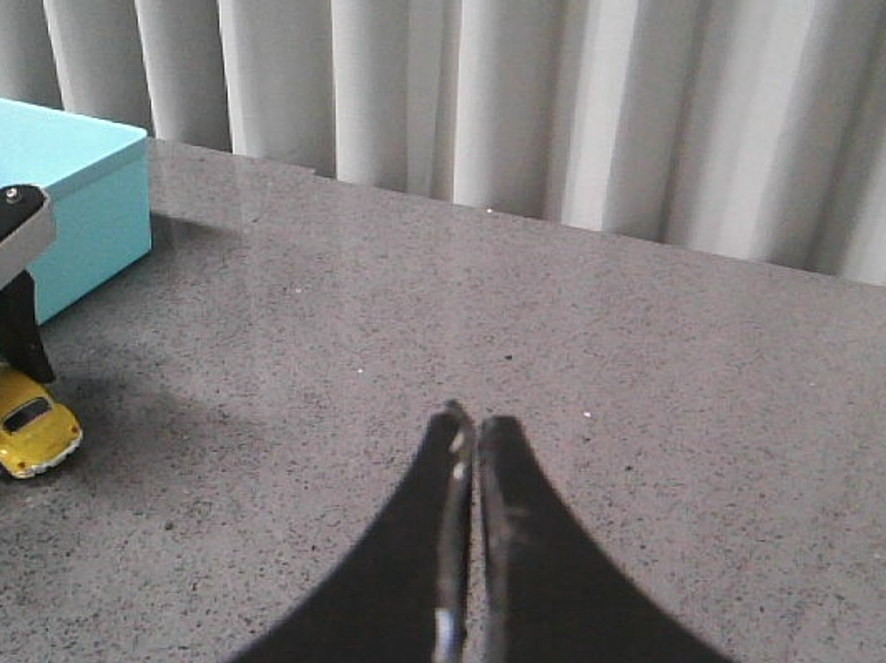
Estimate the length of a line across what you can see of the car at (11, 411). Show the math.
True span ≈ 6.0 cm
Edge pixels: (11, 368), (11, 476)
Span in the image = 476 - 368 = 108 px
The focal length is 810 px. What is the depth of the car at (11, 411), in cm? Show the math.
Depth = focal length · true span / span in the image = 810 · 6.0 / 108 = 45.0 cm
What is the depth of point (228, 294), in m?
0.619
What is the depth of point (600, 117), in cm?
70.1
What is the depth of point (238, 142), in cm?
83.4
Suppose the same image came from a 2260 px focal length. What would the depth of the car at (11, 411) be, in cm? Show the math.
Depth = focal length · true span / span in the image = 2260 · 6.0 / 108 = 125.6 cm
